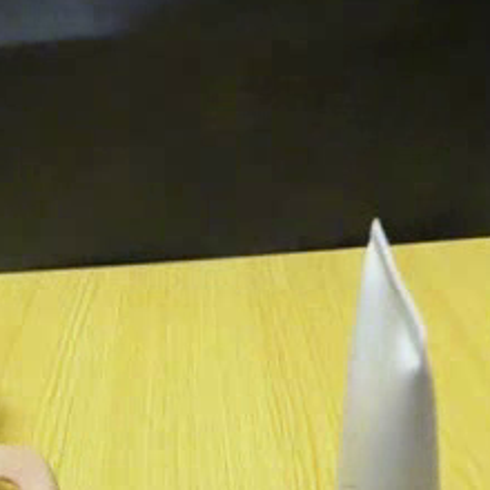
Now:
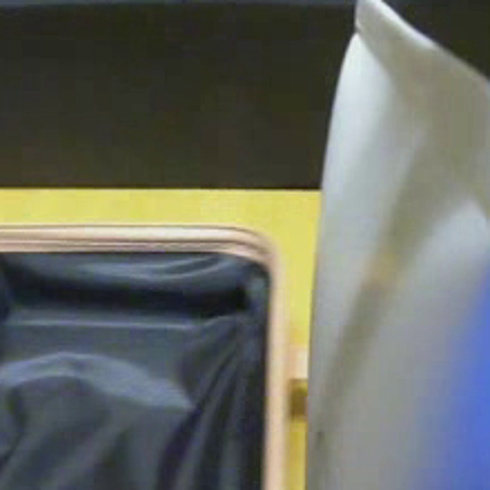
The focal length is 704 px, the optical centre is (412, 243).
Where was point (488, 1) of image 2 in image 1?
[230, 11]
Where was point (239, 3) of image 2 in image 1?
out of view
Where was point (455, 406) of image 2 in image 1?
moved
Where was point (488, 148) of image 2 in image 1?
moved
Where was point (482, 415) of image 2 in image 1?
moved
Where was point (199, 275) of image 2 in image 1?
out of view
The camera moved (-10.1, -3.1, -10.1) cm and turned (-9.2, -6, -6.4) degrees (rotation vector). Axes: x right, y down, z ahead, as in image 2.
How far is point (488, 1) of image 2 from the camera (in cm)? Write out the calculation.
Match in image 1: (230, 11)
Lens distortion: too large to triangulate
Depth ≈ 45.9 cm
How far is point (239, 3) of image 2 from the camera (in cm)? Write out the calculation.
Match in image 1: out of view, so can't triangulate
Depth ≈ 43.7 cm
